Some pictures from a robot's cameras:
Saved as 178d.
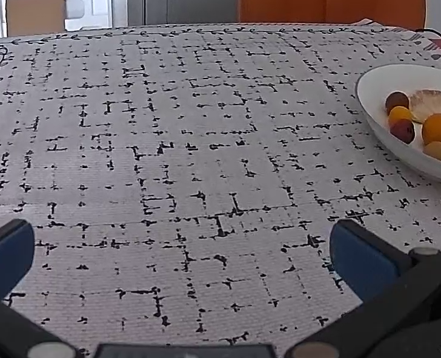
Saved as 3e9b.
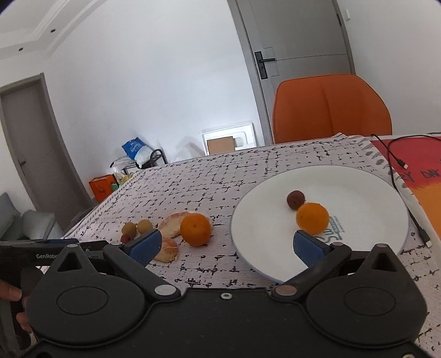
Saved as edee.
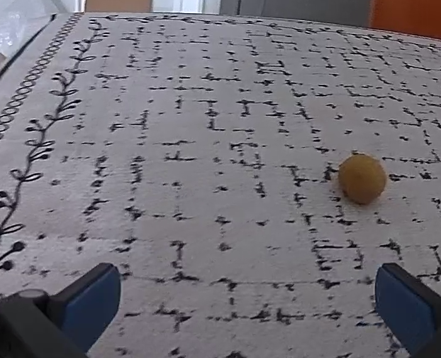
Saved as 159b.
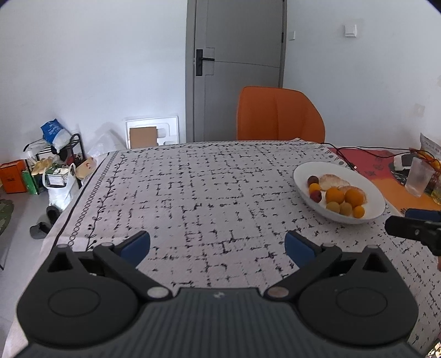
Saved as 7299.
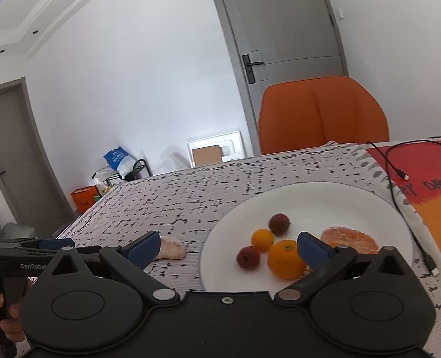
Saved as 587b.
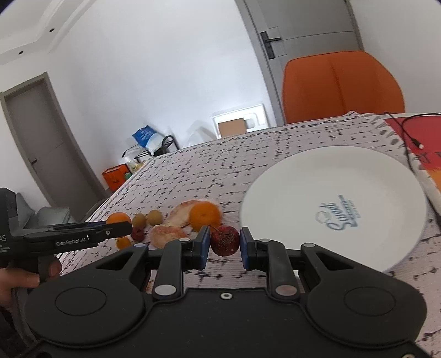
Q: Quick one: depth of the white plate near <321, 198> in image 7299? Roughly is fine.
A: About 237 mm.
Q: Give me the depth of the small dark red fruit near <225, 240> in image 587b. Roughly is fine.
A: About 121 mm.
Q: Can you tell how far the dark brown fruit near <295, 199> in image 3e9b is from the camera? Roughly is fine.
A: About 254 mm.
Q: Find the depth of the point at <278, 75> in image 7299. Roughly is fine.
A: About 1405 mm.
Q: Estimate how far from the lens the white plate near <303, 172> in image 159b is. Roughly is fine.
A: About 399 mm.
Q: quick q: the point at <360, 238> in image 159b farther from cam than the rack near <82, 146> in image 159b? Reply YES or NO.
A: NO.
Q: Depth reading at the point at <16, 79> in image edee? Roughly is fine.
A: About 333 mm.
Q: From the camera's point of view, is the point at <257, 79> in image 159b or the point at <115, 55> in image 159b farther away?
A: The point at <257, 79> in image 159b.
